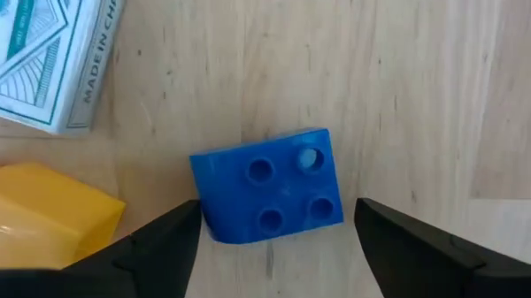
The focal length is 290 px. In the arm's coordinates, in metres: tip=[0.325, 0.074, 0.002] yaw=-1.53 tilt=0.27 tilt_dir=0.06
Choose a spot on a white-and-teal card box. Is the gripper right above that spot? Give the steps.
White-and-teal card box: pixel (35, 53)
Going straight down, the gripper lands at: (276, 209)
Offset right in the image ≈ -0.072 m
Offset up in the image ≈ 0.052 m
Image right, in the arm's axes = (cos(yaw), sin(yaw)) = (cos(-1.53), sin(-1.53)) = (0.041, -0.999)
Image up, in the arm's axes = (-sin(yaw), cos(yaw)) = (0.999, 0.041)
Move = offset right × image right + offset up × image up = -0.072 × (0.041, -0.999) + 0.052 × (0.999, 0.041) = (0.049, 0.074) m
Target = tip + move = (0.325, 0.074) + (0.049, 0.074) = (0.374, 0.148) m
Distance to move = √(0.049² + 0.074²) = 0.089 m
Lined up (within 0.02 m)? 0.089 ≥ 0.02, so no
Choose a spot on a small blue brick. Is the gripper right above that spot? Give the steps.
Small blue brick: pixel (270, 185)
Going straight down, the gripper lands at: (276, 209)
Offset right in the image ≈ -0.003 m
Offset up in the image ≈ 0.013 m
Image right, in the arm's axes = (cos(yaw), sin(yaw)) = (cos(-1.53), sin(-1.53)) = (0.041, -0.999)
Image up, in the arm's axes = (-sin(yaw), cos(yaw)) = (0.999, 0.041)
Move = offset right × image right + offset up × image up = -0.003 × (0.041, -0.999) + 0.013 × (0.999, 0.041) = (0.013, 0.004) m
Target = tip + move = (0.325, 0.074) + (0.013, 0.004) = (0.338, 0.078) m
Distance to move = √(0.013² + 0.004²) = 0.014 m
Lined up (within 0.02 m)? 0.014 < 0.02, so yes
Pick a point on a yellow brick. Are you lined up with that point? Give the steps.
Yellow brick: pixel (35, 221)
Going straight down, the gripper lands at: (276, 209)
Offset right in the image ≈ -0.068 m
Offset up in the image ≈ 0.005 m (measured parallel to the ground, though from here the point appears below the landing spot)
Image right, in the arm's axes = (cos(yaw), sin(yaw)) = (cos(-1.53), sin(-1.53)) = (0.041, -0.999)
Image up, in the arm's axes = (-sin(yaw), cos(yaw)) = (0.999, 0.041)
Move = offset right × image right + offset up × image up = -0.068 × (0.041, -0.999) + 0.005 × (0.999, 0.041) = (0.002, 0.068) m
Target = tip + move = (0.325, 0.074) + (0.002, 0.068) = (0.327, 0.142) m
Distance to move = √(0.002² + 0.068²) = 0.068 m
Lined up (within 0.02 m)? 0.068 ≥ 0.02, so no
